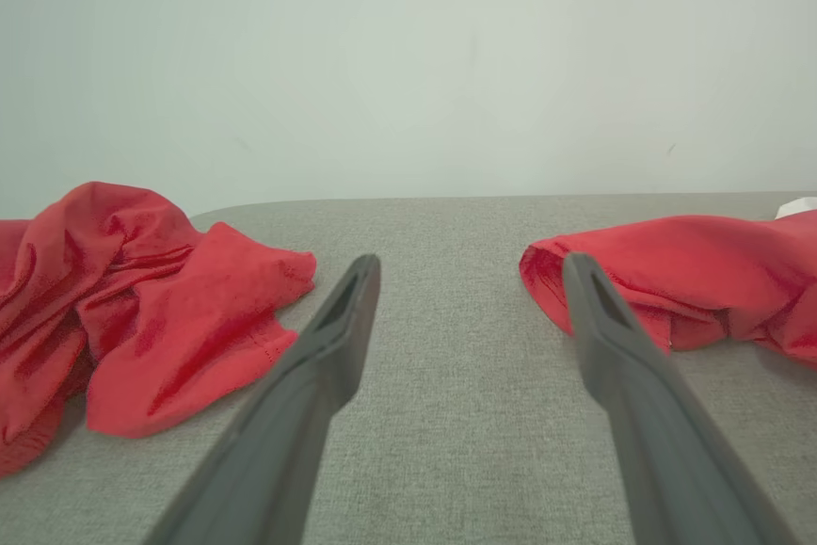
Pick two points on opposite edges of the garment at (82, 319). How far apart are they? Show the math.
True size ≈ 12.2 cm
Edges: (51, 205), (114, 434)
Apparent size = √((114 − 51)² + (434 − 205)²) = 238 px
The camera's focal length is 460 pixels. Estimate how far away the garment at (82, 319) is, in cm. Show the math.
Depth = focal length × true size ÷ apparent size = 460 × 12.2 ÷ 238 = 23.6 cm
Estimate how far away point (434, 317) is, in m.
0.30
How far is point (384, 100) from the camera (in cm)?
60.9
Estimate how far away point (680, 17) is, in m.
0.56
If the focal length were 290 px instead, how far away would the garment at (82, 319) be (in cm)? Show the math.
Depth = focal length × true size ÷ apparent size = 290 × 12.2 ÷ 238 = 14.9 cm
